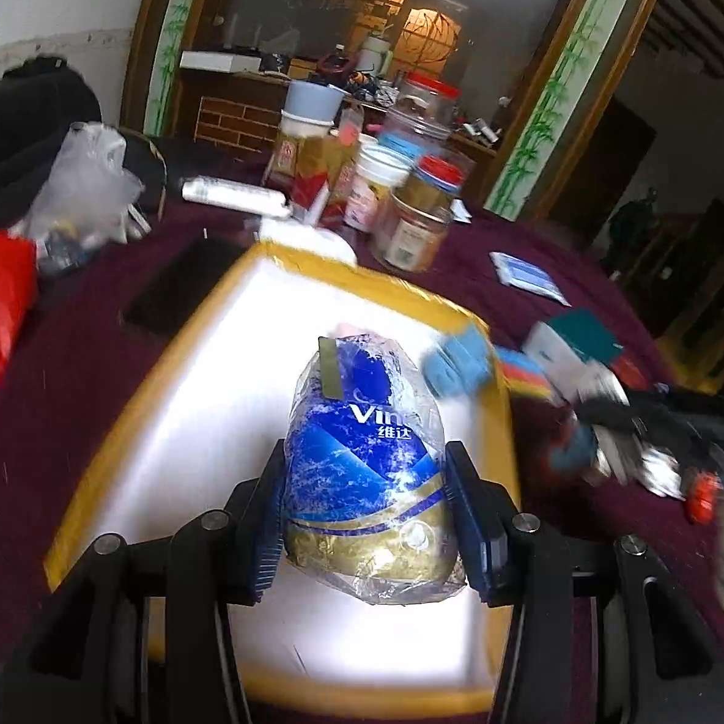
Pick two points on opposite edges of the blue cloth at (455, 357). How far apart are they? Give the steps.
Real span ≈ 5.6 cm
Endpoints: (445, 335), (473, 395)
Span in the image = √((473 − 445)² + (395 − 335)²) = 66 px
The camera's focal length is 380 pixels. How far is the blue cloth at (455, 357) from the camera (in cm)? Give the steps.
Distance = focal length × real span / span in the image = 380 × 5.6 / 66 = 32.2 cm
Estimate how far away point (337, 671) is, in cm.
14.0
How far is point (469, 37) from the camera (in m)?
0.97
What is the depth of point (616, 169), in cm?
360.7
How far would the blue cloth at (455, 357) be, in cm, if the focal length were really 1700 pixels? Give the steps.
Distance = focal length × real span / span in the image = 1700 × 5.6 / 66 = 144.2 cm
